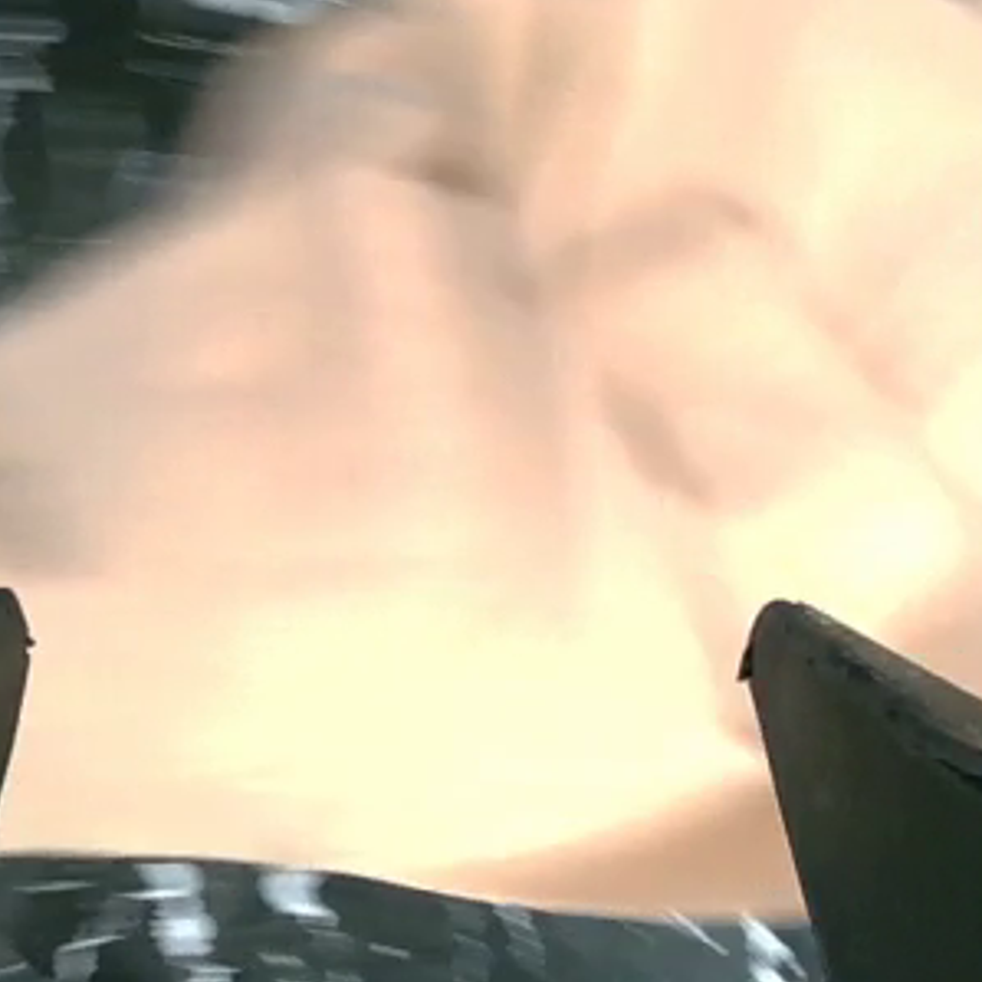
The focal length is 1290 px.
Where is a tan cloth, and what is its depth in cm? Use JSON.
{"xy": [704, 264], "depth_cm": 28.7}
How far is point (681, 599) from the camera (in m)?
0.29
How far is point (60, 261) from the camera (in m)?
0.31
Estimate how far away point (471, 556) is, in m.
0.28
